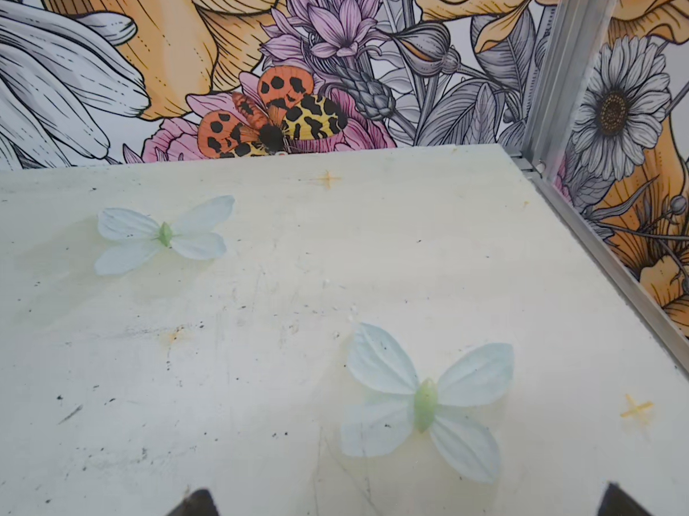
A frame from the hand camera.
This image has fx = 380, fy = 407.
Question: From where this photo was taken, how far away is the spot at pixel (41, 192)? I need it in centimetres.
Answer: It's roughly 38.0 centimetres from the lens.

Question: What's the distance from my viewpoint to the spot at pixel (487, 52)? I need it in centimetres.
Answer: Its depth is about 39.3 centimetres.

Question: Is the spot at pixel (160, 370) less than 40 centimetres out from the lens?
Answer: yes

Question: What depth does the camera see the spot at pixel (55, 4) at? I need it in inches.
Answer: 14.0 inches.

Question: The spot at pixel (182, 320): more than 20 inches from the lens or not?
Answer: no

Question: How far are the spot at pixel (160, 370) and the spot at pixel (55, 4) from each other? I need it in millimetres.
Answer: roughly 295 millimetres

